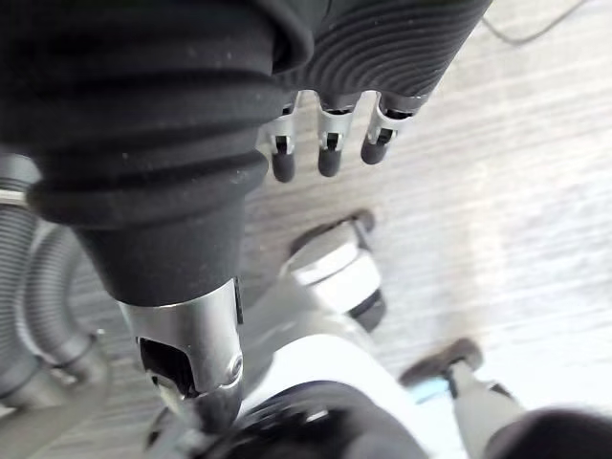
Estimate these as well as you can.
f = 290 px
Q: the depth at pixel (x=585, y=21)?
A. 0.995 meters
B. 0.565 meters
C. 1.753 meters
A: B. 0.565 meters
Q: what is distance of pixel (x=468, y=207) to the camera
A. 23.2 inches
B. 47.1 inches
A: A. 23.2 inches
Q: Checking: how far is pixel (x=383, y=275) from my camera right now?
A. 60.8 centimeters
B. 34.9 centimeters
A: A. 60.8 centimeters
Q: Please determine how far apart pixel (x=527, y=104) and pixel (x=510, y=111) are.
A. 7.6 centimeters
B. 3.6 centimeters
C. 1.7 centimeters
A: B. 3.6 centimeters
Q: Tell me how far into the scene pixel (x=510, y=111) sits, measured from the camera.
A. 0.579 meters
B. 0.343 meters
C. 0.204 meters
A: A. 0.579 meters
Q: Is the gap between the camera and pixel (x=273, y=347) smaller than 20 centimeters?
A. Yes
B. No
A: A. Yes
